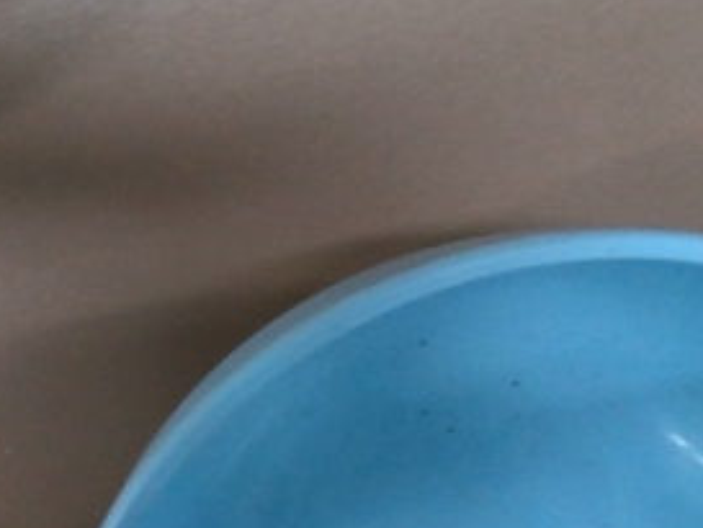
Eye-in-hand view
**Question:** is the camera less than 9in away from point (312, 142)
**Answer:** yes

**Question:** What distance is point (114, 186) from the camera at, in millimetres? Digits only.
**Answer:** 156

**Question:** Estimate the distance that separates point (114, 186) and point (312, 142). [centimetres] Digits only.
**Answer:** 3.2

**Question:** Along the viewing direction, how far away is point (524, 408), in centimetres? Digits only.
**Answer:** 16.1

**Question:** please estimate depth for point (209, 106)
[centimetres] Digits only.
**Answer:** 15.6

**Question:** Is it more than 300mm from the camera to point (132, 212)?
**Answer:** no

